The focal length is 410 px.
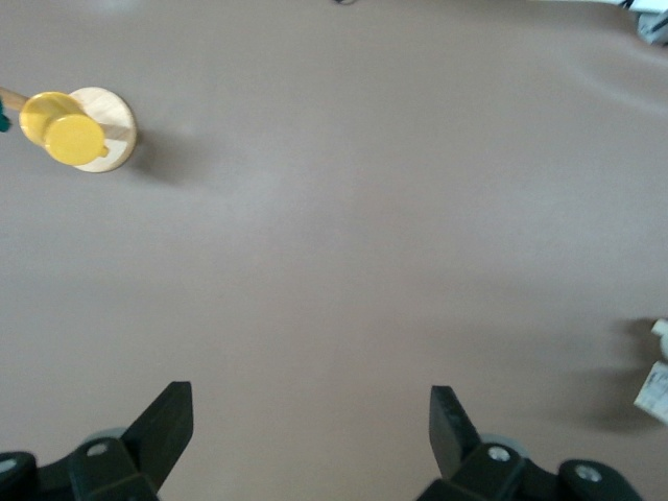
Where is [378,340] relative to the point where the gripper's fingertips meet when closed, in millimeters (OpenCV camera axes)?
(75, 72, 470)

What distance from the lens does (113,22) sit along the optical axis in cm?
62.4

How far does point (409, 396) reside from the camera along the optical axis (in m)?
0.638

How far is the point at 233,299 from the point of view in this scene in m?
0.645

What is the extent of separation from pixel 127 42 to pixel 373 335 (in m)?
0.597

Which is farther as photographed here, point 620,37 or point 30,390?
point 30,390

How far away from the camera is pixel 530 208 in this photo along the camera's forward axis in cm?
60.6

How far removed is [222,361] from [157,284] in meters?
0.164

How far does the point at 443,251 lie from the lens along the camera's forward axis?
0.619 metres

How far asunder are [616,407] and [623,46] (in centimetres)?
54.0

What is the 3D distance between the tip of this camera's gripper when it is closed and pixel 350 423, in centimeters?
52.6

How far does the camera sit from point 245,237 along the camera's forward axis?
0.637 meters

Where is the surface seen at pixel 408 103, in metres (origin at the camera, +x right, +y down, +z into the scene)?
(0.107, -0.227, 0.607)

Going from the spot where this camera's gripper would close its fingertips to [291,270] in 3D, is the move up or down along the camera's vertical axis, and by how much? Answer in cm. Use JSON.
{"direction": "up", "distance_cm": 3.7}

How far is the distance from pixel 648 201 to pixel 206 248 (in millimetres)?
676

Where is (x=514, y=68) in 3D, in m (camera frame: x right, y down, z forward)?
(0.262, -0.276, 0.594)

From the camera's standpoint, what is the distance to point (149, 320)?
65.6cm

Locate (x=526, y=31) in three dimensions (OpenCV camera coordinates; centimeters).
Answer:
(27.8, -32.8, 58.9)

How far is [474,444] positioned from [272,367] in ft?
1.858

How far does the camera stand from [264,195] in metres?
0.630

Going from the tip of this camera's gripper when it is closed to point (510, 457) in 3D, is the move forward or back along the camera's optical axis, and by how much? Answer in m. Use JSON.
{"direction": "back", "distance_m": 0.061}

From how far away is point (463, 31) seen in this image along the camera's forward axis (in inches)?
23.41

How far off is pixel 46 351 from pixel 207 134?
45.2 cm

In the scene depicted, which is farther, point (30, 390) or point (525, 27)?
point (30, 390)
